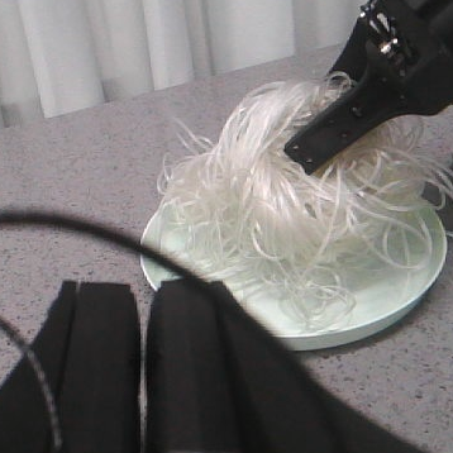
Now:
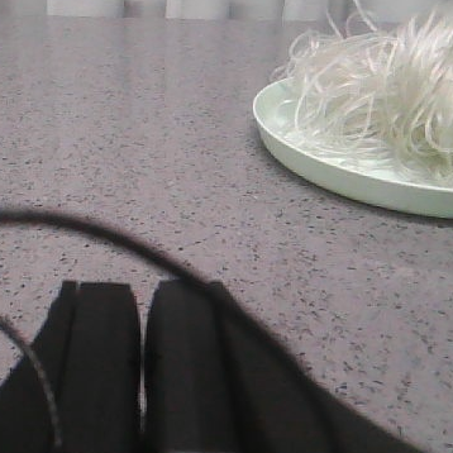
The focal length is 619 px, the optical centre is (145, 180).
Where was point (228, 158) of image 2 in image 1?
hidden
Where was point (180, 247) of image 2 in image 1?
out of view
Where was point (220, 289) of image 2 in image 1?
on the gripper
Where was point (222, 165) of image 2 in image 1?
hidden
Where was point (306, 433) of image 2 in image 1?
on the gripper
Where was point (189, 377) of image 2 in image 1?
on the gripper
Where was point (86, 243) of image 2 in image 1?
out of view
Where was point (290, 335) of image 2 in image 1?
out of view
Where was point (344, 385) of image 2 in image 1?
out of view
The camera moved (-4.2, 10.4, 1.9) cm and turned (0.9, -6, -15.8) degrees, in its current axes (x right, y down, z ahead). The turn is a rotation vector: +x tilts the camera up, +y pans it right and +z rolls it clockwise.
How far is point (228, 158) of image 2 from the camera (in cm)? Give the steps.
Same point in image 1: hidden, so can't triangulate
Depth ≈ 36.4 cm
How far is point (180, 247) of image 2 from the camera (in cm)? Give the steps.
Same point in image 1: out of view, so can't triangulate
Depth ≈ 27.7 cm
